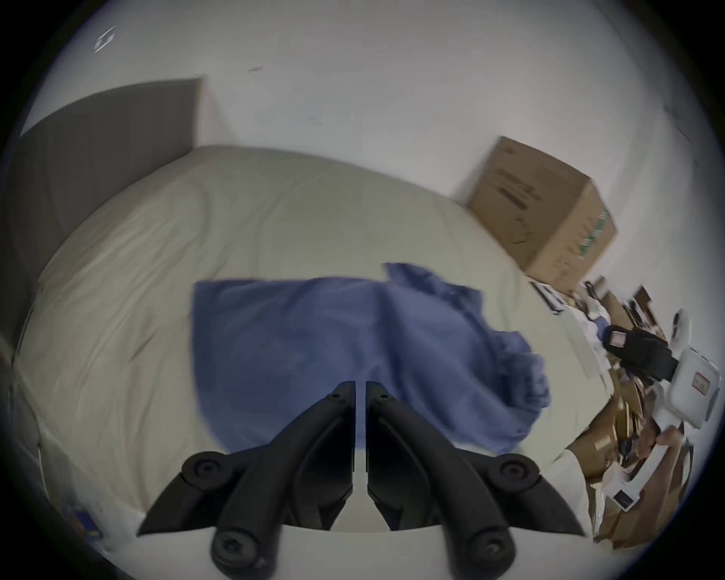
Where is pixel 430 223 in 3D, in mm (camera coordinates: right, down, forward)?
(222, -222, 660)

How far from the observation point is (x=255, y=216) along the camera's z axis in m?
0.397

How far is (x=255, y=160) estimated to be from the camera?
651 millimetres

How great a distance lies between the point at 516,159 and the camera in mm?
748

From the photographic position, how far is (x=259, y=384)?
19.4 centimetres

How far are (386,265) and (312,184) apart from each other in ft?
1.277

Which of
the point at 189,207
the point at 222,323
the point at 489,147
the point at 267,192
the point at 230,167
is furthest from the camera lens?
the point at 489,147

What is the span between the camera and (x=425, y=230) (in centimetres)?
60.2

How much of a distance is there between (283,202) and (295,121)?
641 mm

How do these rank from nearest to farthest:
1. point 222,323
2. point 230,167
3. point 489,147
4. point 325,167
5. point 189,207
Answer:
point 222,323
point 189,207
point 230,167
point 325,167
point 489,147

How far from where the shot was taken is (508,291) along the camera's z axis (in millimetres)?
528

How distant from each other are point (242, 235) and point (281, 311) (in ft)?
0.630

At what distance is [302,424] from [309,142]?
3.597ft

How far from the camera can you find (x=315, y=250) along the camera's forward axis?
1.234 ft

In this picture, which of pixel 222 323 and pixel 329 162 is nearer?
pixel 222 323

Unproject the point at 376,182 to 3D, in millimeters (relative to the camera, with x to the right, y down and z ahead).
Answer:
(55, -446, 807)

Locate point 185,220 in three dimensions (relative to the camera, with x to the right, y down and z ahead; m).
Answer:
(-0.359, -0.143, 0.323)

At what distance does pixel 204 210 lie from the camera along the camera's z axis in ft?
1.179

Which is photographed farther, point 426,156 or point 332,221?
point 426,156

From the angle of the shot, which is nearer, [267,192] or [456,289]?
[456,289]

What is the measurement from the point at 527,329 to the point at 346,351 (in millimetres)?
477

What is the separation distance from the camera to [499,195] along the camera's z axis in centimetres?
87.9

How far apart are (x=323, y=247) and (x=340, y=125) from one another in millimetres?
786
